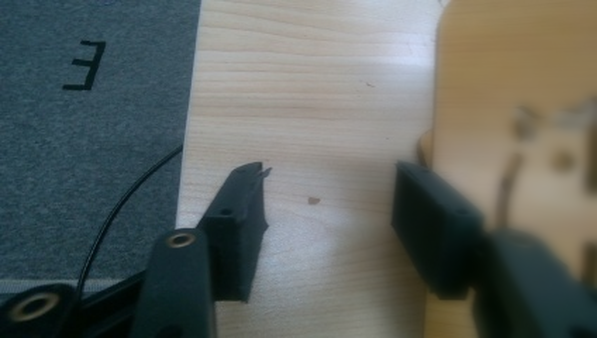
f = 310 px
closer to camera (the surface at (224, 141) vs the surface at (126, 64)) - The surface at (224, 141).
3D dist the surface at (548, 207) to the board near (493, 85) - 1.7 in.
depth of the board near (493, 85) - 3.9 in.
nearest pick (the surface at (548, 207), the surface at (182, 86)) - The surface at (548, 207).
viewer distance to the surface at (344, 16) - 7.8 in.
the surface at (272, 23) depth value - 7.1 in.
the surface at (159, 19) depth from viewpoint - 40.8 in.
